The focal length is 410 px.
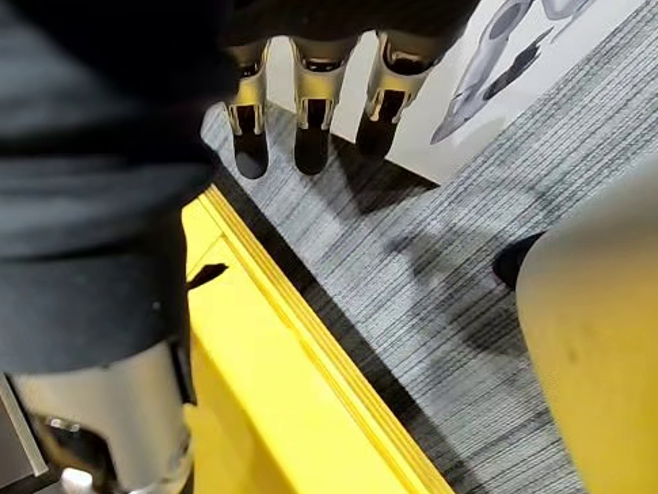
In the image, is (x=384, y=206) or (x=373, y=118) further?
(x=384, y=206)

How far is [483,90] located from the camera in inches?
15.78

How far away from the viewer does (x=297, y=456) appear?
19.48 inches

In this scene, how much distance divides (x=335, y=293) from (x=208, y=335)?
0.792 feet

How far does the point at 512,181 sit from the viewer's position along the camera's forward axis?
565mm

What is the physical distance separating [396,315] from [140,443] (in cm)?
60.5

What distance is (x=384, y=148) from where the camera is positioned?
16.8 centimetres

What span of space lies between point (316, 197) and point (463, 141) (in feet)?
0.87

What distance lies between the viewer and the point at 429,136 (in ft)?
1.37

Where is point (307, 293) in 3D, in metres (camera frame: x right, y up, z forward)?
(-0.039, -0.083, 0.722)

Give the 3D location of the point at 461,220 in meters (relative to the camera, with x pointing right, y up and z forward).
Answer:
(0.186, 0.037, 0.599)

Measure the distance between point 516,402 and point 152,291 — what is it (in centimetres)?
64.1

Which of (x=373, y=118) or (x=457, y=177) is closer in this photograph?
(x=373, y=118)

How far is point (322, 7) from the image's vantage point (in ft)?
0.22

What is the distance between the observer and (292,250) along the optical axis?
725 millimetres

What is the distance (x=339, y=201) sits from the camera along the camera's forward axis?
673 mm

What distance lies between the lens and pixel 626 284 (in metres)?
0.14

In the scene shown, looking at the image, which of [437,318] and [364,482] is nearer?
[364,482]

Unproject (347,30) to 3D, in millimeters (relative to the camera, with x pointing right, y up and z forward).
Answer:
(3, 40, 76)

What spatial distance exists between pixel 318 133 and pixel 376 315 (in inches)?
21.44

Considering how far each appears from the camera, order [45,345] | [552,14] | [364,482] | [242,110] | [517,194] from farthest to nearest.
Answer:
[517,194] → [364,482] → [552,14] → [242,110] → [45,345]

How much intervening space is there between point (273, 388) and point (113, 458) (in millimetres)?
451

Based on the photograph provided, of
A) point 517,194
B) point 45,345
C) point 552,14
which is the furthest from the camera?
point 517,194
